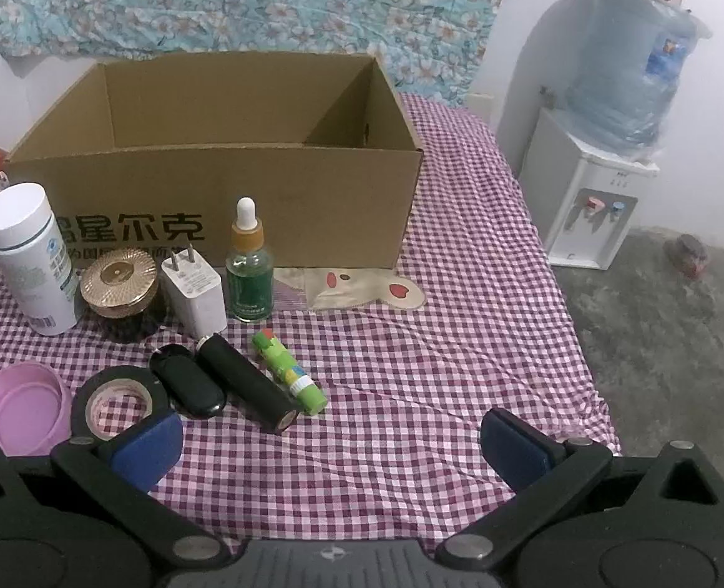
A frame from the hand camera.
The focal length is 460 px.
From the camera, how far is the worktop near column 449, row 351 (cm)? 33.0 cm
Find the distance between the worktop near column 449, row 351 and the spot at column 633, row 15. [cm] 90.5 cm
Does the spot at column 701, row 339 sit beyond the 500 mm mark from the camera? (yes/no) yes
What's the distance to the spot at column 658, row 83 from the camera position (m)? 0.782 m
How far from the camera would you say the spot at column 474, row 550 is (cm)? 5.6 cm
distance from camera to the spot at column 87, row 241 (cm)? 31.8 cm
